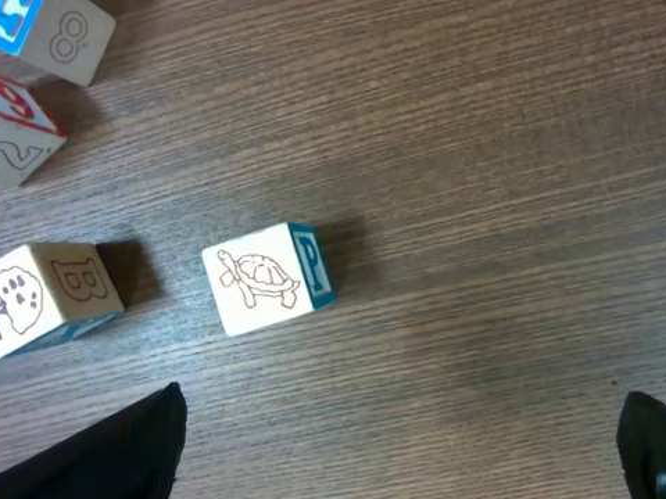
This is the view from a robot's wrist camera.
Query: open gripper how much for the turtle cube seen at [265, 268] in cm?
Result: 4 cm
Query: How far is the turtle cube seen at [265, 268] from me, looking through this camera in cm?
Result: 14 cm
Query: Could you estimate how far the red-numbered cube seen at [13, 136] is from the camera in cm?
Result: 16 cm
